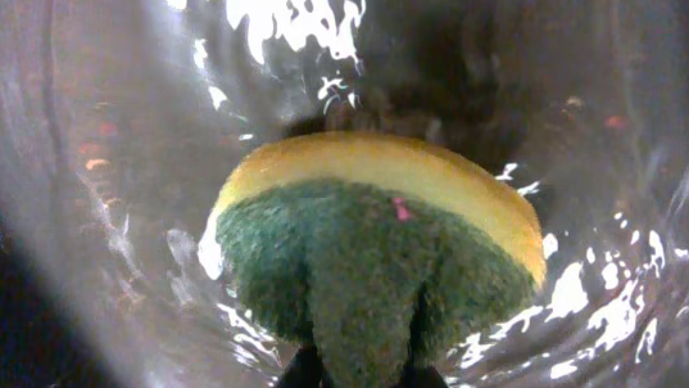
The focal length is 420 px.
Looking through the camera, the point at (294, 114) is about 95 millimeters away.
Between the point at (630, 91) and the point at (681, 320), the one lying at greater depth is the point at (681, 320).
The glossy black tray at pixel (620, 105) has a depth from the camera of 86 millimeters.
